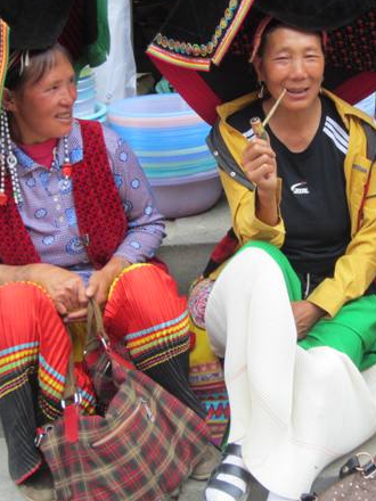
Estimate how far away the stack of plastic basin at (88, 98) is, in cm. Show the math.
Edges: (91, 68), (85, 119)
True size ≈ 21.2 cm
Size in pixels = √((91 − 85)² + (119 − 68)²) = 51 px
Focal length ≈ 800 px
Depth = focal length × true size ÷ size in pixels = 800 × 21.2 ÷ 51 = 332.5 cm
